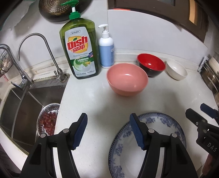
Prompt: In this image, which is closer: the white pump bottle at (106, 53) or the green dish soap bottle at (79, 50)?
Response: The green dish soap bottle.

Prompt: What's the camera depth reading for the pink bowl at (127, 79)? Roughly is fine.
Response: 29 centimetres.

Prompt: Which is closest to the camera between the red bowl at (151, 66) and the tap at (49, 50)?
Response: The tap.

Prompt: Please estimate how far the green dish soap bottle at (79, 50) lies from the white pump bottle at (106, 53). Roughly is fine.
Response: 10 centimetres.

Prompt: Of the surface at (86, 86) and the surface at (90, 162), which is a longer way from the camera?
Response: The surface at (86, 86).

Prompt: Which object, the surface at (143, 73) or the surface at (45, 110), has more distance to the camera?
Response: The surface at (45, 110).

